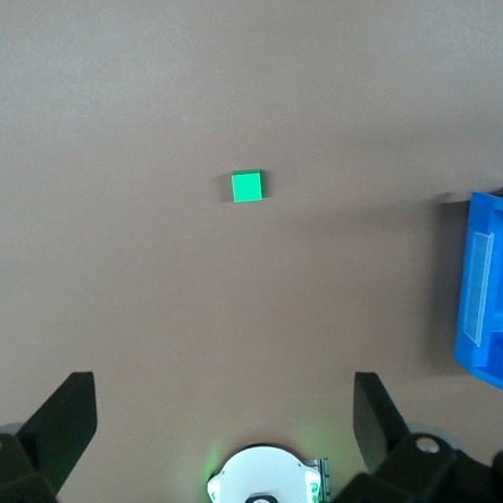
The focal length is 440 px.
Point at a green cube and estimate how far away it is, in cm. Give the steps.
Position in the image: (245, 179)
Edges: (245, 171), (248, 201)
Size in the image = √((248 − 245)² + (201 − 171)²) = 30 px
Actual size ≈ 3.7 cm
Depth = focal length × actual size ÷ size in the image = 440 × 3.7 ÷ 30 = 54.3 cm
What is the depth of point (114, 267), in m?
0.590
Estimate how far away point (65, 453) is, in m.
0.127
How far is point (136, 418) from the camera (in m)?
0.662
